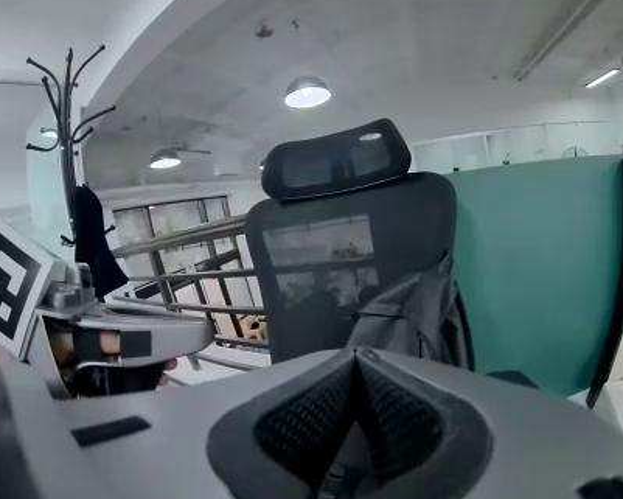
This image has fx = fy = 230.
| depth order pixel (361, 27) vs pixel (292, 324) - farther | Pixel (361, 27) |
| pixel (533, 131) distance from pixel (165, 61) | 25.3 ft |
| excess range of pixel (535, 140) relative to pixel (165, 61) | 5.2 ft |
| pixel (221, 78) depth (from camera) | 9.8 ft |
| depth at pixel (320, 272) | 1.8 ft |
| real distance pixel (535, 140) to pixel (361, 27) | 17.5 ft |
